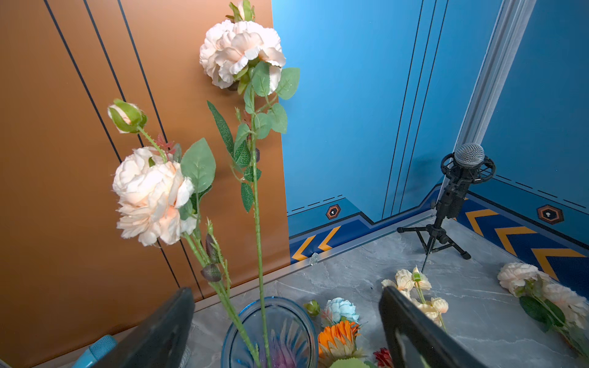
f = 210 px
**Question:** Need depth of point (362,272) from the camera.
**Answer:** Around 0.537 metres.

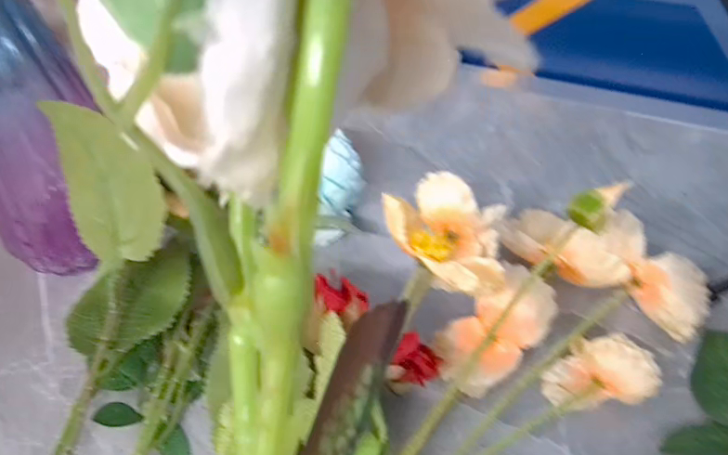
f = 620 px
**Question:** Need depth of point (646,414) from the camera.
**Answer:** Around 0.358 metres.

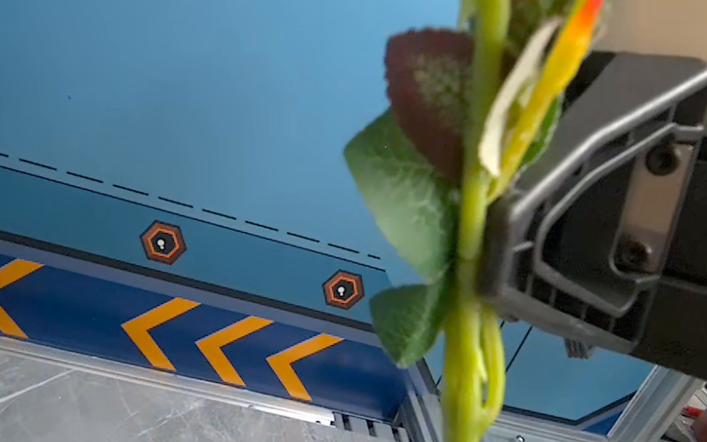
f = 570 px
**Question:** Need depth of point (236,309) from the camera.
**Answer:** Around 0.606 metres.

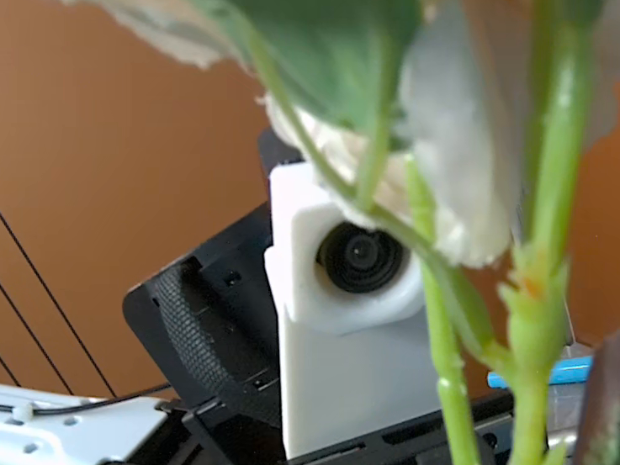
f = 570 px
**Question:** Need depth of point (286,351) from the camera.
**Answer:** Around 0.156 metres.

